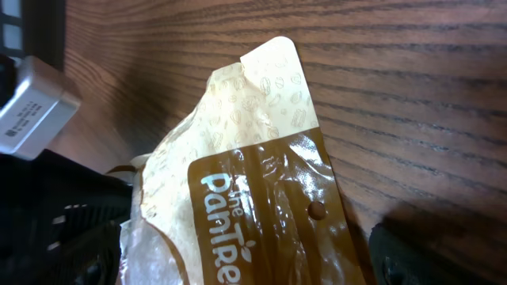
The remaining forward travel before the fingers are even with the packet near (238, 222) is 0.020m.
